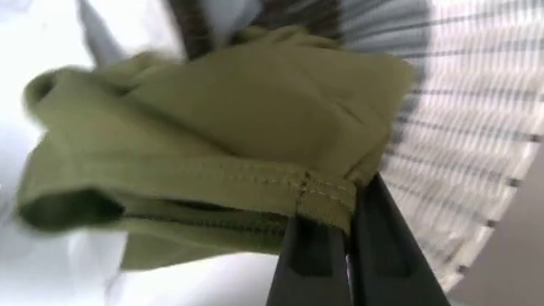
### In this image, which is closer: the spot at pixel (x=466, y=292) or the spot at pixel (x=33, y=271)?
The spot at pixel (x=33, y=271).

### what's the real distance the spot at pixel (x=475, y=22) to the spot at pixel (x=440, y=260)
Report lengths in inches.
9.4 inches.

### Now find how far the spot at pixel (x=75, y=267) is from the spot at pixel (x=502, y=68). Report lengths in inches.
24.1 inches.

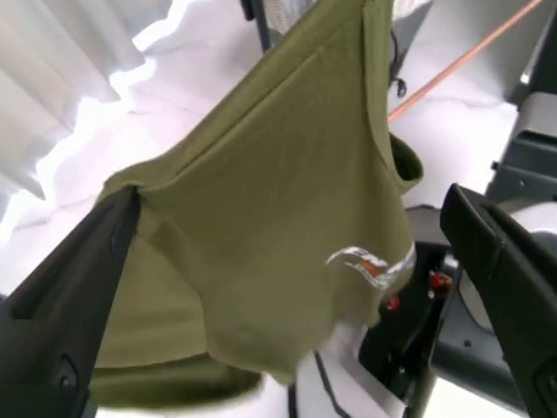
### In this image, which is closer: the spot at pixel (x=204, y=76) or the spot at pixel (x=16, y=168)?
The spot at pixel (x=16, y=168).

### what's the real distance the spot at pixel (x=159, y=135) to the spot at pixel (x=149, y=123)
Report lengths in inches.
2.8 inches.

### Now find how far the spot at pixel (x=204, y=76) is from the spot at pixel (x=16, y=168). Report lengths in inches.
27.3 inches.

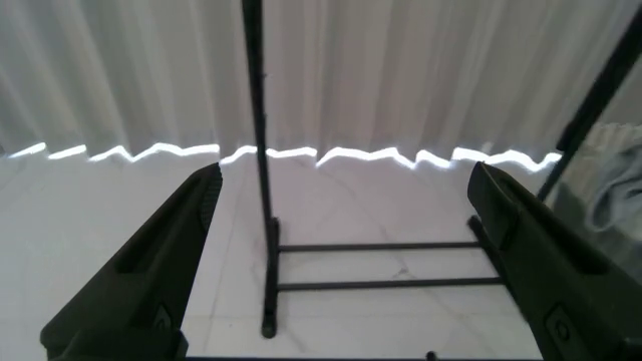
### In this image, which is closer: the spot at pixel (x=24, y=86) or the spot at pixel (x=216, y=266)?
The spot at pixel (x=216, y=266).

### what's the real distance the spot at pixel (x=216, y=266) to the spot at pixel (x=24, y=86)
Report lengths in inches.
41.9 inches.

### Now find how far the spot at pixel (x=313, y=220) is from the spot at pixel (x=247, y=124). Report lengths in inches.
21.6 inches.

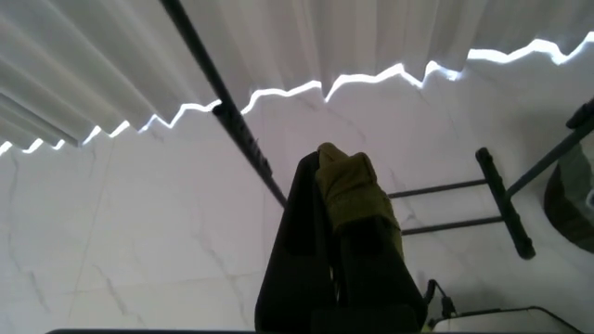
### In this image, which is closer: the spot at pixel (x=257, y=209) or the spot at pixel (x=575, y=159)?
The spot at pixel (x=575, y=159).

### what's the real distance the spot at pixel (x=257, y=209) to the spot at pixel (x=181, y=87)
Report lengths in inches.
27.3 inches.

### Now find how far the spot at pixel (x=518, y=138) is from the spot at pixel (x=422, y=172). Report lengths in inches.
15.5 inches.

